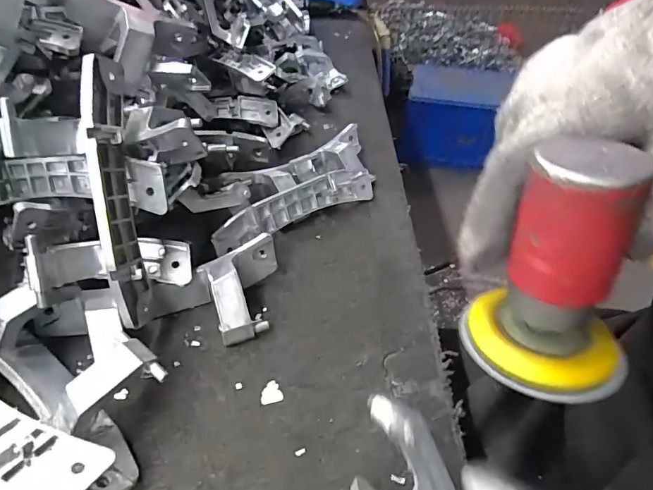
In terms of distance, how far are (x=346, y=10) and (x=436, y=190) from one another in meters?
1.218

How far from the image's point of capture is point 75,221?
28.0 centimetres

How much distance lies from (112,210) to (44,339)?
94 millimetres

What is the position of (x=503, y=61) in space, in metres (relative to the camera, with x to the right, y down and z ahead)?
(0.932, -0.971, 2.326)

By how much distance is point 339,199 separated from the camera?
1.235 feet

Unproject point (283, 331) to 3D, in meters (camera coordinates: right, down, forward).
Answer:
(-0.029, 0.057, 0.288)

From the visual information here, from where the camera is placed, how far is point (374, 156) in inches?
18.10

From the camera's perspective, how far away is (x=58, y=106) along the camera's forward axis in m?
0.331

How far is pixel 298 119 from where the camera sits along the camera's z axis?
0.482 meters

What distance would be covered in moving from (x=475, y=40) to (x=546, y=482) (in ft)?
8.317

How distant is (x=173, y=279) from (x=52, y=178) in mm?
96

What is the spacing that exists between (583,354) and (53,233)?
305 mm

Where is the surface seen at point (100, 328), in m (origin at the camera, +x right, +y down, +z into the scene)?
(-0.126, 0.046, 0.242)

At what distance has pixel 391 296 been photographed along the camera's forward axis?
315mm

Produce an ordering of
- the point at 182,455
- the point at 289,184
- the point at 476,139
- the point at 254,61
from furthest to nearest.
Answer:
the point at 476,139
the point at 254,61
the point at 289,184
the point at 182,455

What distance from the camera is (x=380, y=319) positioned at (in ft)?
0.986

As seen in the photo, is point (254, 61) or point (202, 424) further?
point (254, 61)

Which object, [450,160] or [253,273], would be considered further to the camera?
[450,160]

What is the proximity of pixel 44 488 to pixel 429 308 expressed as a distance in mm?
235

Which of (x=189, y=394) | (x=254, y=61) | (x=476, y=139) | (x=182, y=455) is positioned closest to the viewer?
(x=182, y=455)

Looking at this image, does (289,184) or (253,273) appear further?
(289,184)

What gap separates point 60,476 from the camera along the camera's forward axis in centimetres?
18.5

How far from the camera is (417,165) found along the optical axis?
6.277 feet
